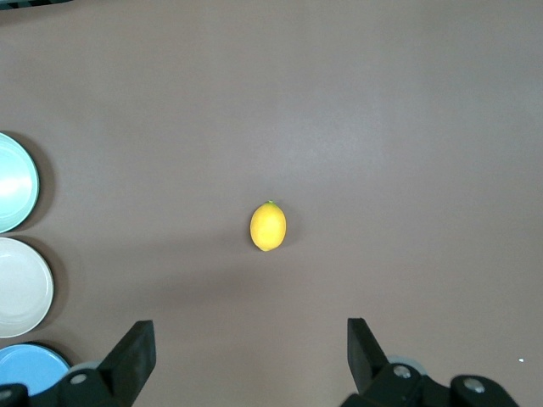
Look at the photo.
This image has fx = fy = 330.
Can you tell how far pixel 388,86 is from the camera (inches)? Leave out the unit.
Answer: 24.1
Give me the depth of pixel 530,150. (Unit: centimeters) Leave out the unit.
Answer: 61.7
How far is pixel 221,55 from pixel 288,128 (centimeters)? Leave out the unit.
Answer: 18.5
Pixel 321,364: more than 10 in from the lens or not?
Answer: yes
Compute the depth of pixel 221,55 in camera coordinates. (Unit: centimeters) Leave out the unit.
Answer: 61.3
